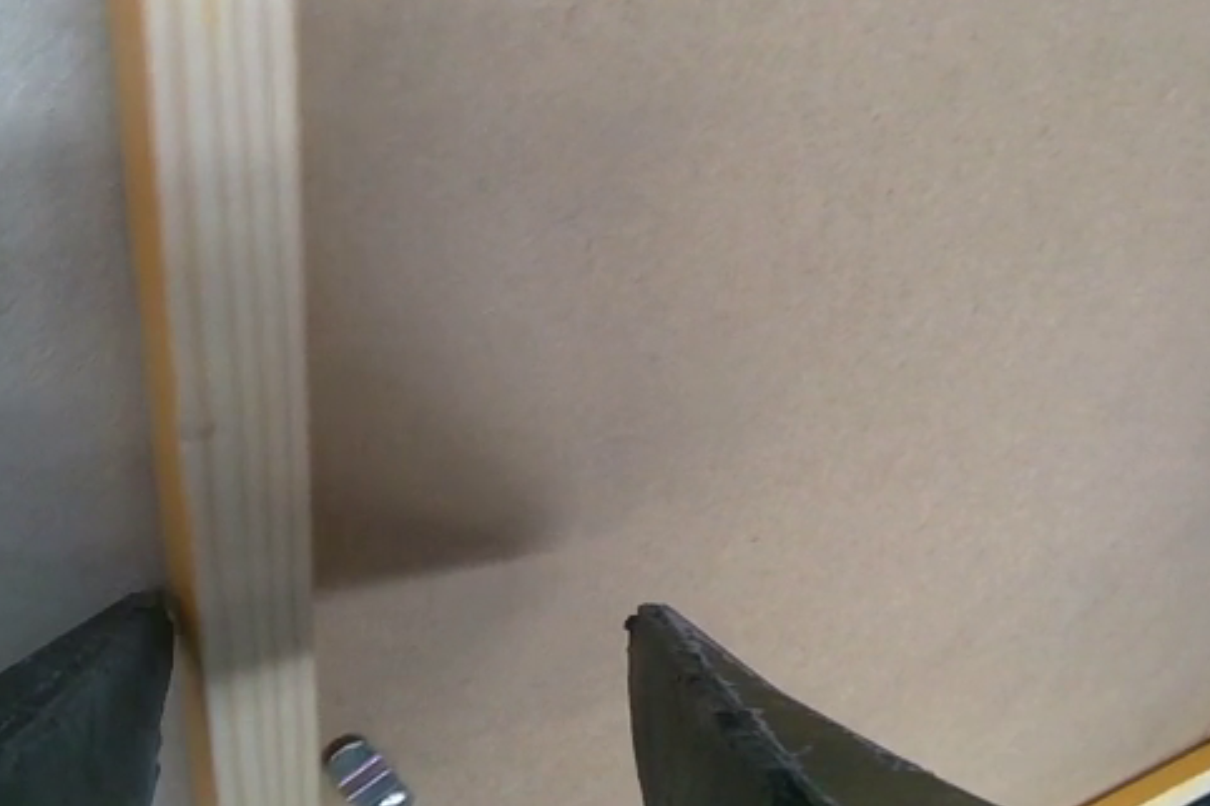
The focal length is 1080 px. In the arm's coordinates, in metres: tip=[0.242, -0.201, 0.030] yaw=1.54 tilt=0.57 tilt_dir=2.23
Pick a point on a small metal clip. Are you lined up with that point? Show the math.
Small metal clip: at (367, 782)
Going straight down, the gripper lands at: (364, 572)
Error right in the picture ~ -0.001 m
Error up in the picture ~ -0.042 m
Picture right, in the arm's axes = (cos(yaw), sin(yaw)) = (cos(1.54), sin(1.54)) = (0.031, 1.000)
Picture up, in the arm's axes = (-sin(yaw), cos(yaw)) = (-1.000, 0.031)
Move = error right * picture right + error up * picture up = -0.001 * (0.031, 1.000) + (-0.042) * (-1.000, 0.031) = (0.042, -0.002) m
Target = tip + move = (0.242, -0.201) + (0.042, -0.002) = (0.284, -0.203) m
Distance to move = sqrt(0.042**2 + (-0.002)**2) = 0.042 m
Lined up (within 0.02 m)? 0.042 >= 0.02, so no
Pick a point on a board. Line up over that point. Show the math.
Board: at (834, 209)
Going straight down, the gripper lands at: (364, 572)
Error right in the picture ~ 0.081 m
Error up in the picture ~ 0.046 m
Picture right, in the arm's axes = (cos(yaw), sin(yaw)) = (cos(1.54), sin(1.54)) = (0.031, 1.000)
Picture up, in the arm's axes = (-sin(yaw), cos(yaw)) = (-1.000, 0.031)
Move = error right * picture right + error up * picture up = 0.081 * (0.031, 1.000) + 0.046 * (-1.000, 0.031) = (-0.043, 0.082) m
Target = tip + move = (0.242, -0.201) + (-0.043, 0.082) = (0.199, -0.119) m
Distance to move = sqrt((-0.043)**2 + 0.082**2) = 0.093 m
Lined up before moving (within 0.02 m)? 0.093 >= 0.02, so no
